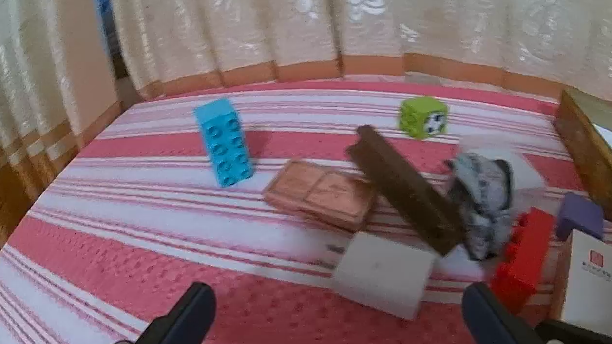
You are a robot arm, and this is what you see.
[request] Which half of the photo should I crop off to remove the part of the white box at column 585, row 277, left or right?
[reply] right
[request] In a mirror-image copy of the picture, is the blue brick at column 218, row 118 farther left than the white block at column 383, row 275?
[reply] no
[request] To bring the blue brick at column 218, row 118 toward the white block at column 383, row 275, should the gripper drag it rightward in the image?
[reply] yes
